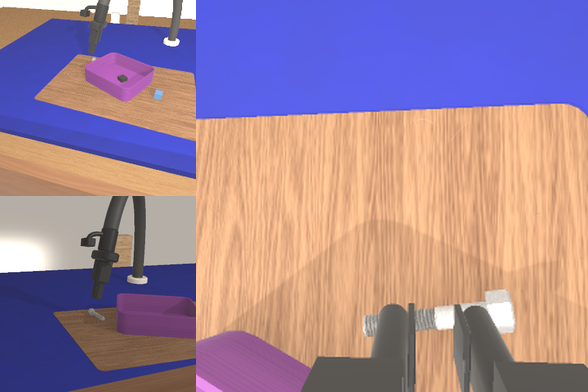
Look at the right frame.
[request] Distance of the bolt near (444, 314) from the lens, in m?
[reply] approx. 0.192 meters
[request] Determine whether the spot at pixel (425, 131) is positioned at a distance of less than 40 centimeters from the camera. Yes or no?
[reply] yes
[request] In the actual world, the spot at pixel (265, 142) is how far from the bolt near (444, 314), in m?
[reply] approx. 0.152 meters
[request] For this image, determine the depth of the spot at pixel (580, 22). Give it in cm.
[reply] approx. 21.8 centimeters
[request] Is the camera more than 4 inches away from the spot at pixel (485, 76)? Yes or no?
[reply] yes
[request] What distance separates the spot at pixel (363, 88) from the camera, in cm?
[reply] approx. 23.6 centimeters
